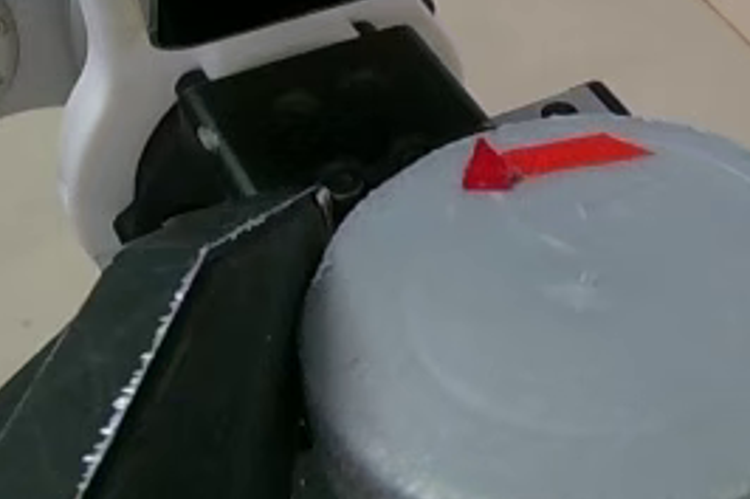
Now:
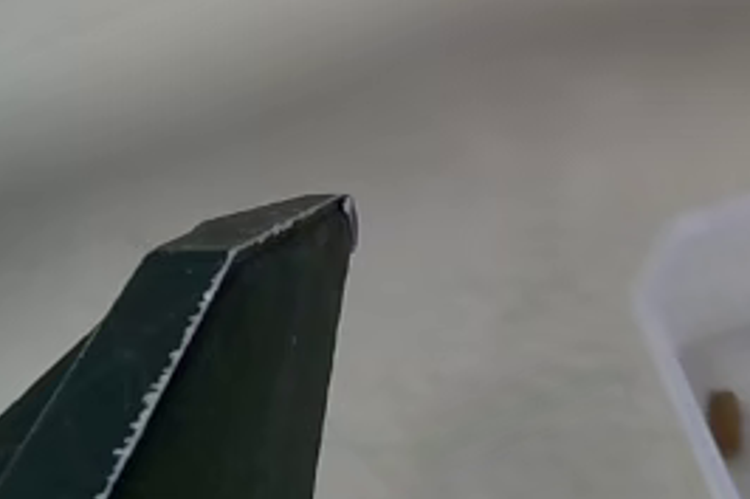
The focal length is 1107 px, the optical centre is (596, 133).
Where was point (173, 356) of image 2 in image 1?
on the gripper
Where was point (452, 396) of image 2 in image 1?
out of view
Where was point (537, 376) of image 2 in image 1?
out of view
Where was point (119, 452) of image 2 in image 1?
on the gripper
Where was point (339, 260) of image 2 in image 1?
on the gripper
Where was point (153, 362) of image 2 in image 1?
on the gripper
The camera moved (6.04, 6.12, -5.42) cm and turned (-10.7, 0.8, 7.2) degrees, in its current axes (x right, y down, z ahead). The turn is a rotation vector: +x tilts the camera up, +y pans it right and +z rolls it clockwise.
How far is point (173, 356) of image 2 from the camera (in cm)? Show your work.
In image 1: it moves with the camera, so can't triangulate
Depth by eye: about 6.6 cm
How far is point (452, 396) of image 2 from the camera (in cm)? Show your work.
In image 1: out of view, so can't triangulate
Depth by eye: about 31.0 cm
